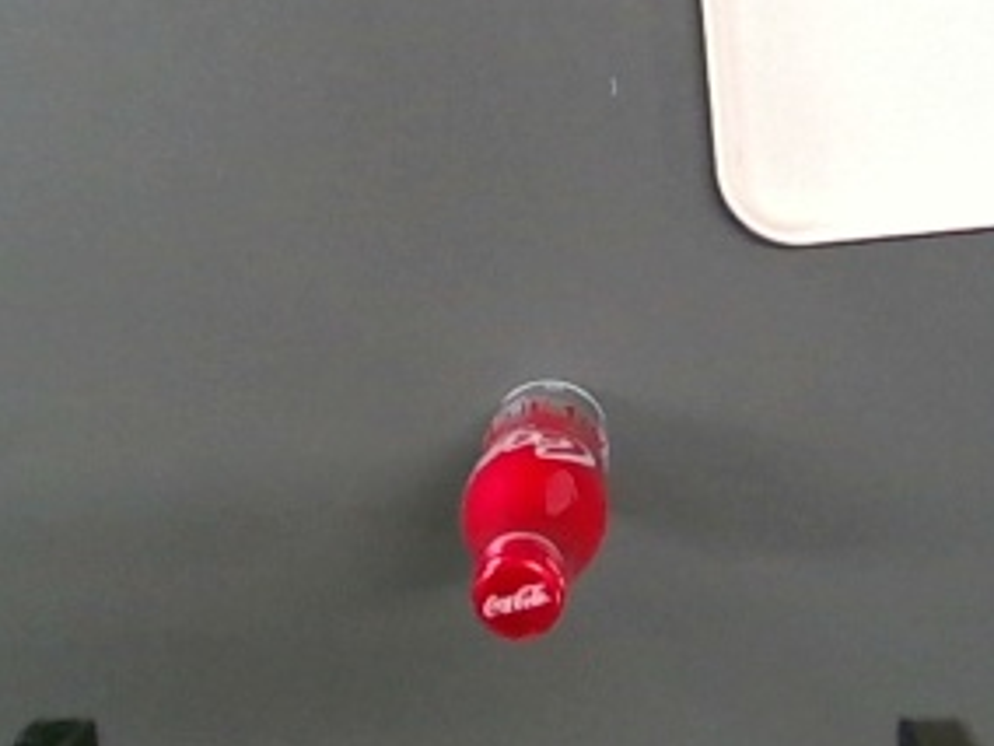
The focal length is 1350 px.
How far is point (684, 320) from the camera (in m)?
0.579
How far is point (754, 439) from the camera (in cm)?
58.5
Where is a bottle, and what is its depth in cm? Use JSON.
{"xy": [533, 506], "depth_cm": 45.2}
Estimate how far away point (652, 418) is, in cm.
58.5
